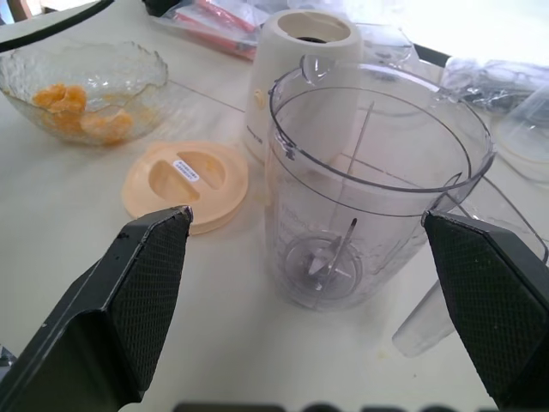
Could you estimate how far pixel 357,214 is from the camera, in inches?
6.2 in from the camera.
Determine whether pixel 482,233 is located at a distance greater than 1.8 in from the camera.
Yep.
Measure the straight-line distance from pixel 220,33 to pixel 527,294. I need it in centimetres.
roughly 62.5 cm
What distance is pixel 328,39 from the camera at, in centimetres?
Approximately 37.4 cm.
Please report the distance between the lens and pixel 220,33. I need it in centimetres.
I'd estimate 58.2 cm.
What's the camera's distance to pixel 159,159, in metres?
0.360 m or so.
